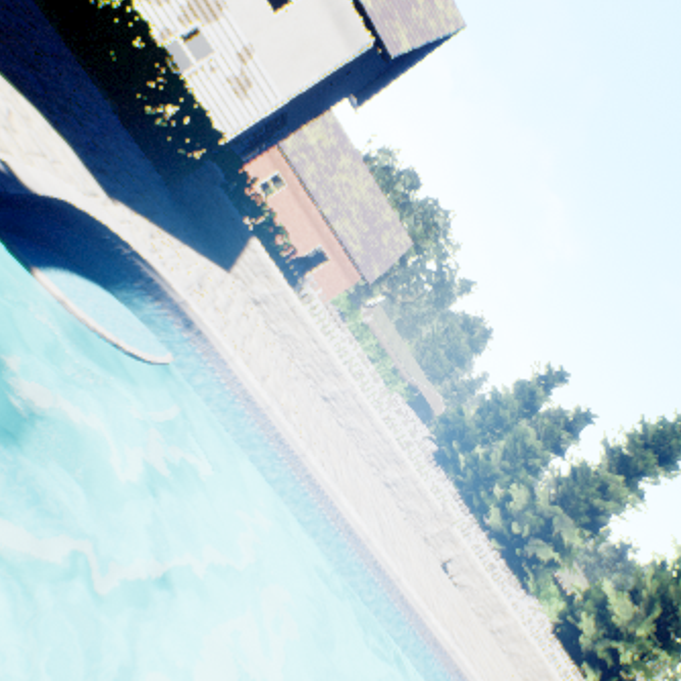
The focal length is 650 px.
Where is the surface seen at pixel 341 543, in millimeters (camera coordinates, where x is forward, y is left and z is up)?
(9580, -55, -3055)

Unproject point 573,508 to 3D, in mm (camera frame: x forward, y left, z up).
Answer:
(31919, -12163, -8778)

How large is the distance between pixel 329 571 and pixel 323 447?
2109 mm

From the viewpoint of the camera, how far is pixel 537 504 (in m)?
31.7

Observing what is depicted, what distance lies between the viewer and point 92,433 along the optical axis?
7233mm

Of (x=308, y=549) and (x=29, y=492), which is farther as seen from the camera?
(x=308, y=549)

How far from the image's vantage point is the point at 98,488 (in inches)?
264

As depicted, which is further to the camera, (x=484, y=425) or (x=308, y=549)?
(x=484, y=425)

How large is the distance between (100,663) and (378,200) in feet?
137

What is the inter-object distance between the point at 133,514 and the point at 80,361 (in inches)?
78.0

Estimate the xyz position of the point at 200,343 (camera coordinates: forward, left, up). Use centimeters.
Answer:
(890, 177, -9)

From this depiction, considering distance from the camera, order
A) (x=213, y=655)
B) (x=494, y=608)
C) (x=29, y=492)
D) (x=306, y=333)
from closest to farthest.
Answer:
(x=29, y=492)
(x=213, y=655)
(x=306, y=333)
(x=494, y=608)

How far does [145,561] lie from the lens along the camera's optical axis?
7.47 metres

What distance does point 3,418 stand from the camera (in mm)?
5992

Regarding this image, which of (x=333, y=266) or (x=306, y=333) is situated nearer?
(x=306, y=333)

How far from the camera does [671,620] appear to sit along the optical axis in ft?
74.2

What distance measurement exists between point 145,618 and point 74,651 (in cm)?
139

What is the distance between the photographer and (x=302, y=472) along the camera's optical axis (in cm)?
934

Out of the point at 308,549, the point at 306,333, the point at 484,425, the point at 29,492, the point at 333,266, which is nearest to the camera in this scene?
the point at 29,492

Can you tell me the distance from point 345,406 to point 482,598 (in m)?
6.10

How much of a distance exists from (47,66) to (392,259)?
35.7 m

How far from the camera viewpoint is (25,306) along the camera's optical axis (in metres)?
6.88

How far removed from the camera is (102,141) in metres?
10.4
